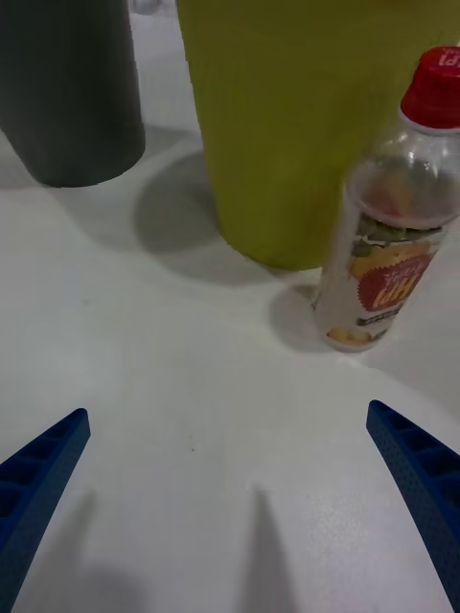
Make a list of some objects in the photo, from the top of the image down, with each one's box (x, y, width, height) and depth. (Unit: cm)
1. yellow-green bucket: [178, 0, 282, 269], 21.8 cm
2. plastic bottle with red cap: [313, 47, 147, 305], 19.0 cm

